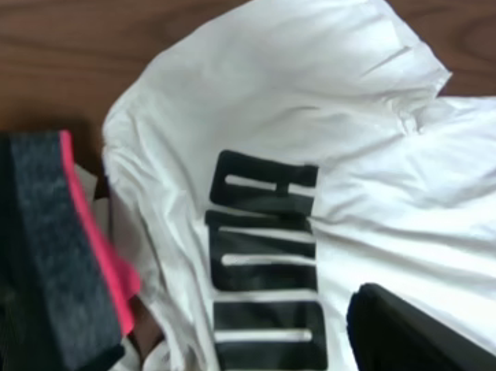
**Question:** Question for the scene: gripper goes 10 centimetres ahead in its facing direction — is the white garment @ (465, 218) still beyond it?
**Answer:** yes

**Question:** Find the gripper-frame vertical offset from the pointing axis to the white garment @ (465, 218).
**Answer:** down by 13.2 centimetres

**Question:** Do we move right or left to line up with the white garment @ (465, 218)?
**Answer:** right

